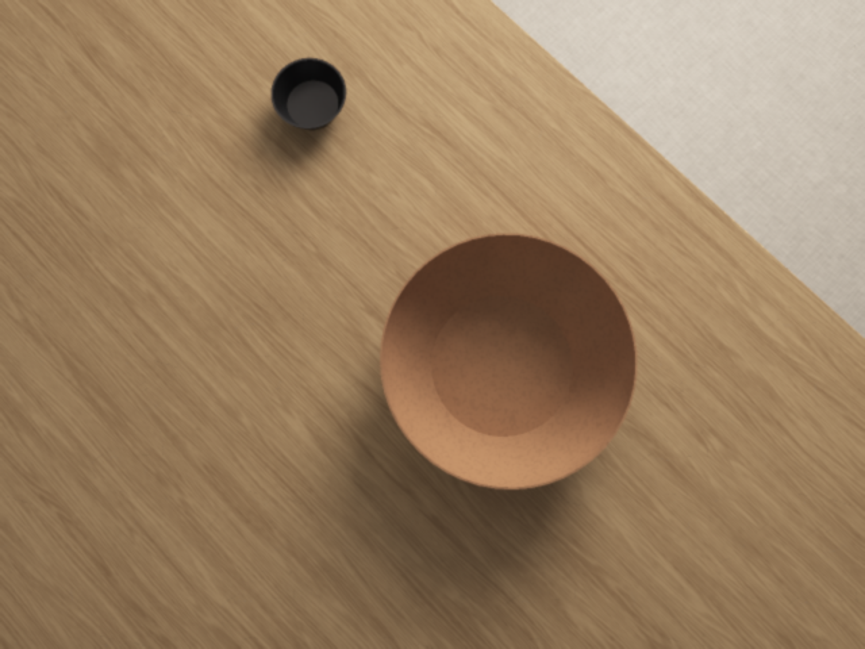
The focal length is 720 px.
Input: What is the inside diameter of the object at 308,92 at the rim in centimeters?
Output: 8 cm.
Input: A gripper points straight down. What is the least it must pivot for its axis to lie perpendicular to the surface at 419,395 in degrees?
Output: 42 degrees.
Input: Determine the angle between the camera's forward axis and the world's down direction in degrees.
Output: 10 degrees.
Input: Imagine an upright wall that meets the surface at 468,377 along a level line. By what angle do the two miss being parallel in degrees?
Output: 90 degrees.
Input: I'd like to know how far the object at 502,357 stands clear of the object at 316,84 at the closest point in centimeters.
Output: 20 cm.
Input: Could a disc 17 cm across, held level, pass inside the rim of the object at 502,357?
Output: Yes.
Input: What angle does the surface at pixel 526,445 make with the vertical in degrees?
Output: 51 degrees.
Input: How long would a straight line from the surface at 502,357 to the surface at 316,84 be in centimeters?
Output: 38 cm.
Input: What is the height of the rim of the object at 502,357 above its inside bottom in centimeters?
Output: 7 cm.
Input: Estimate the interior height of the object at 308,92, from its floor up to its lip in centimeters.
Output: 3 cm.
